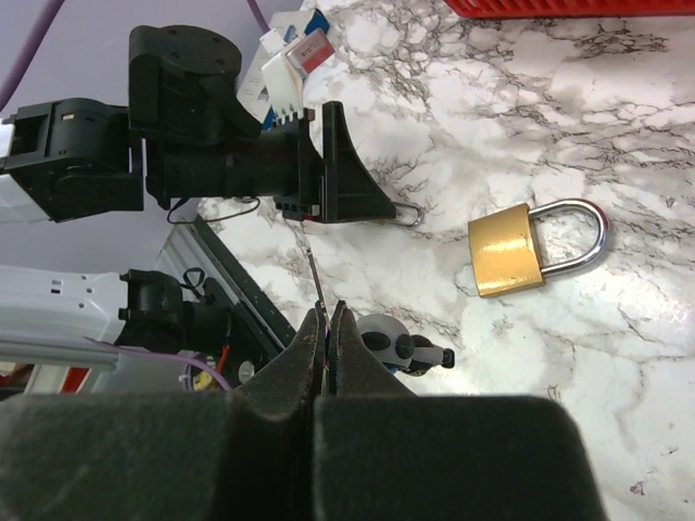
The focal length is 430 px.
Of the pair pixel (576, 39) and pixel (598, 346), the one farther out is pixel (576, 39).
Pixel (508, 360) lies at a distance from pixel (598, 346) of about 6 centimeters.
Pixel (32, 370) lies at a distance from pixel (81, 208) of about 225 centimeters.
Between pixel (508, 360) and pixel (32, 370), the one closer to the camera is pixel (508, 360).
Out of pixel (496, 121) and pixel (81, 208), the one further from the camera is pixel (496, 121).
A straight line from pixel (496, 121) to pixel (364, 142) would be 16 centimeters long.
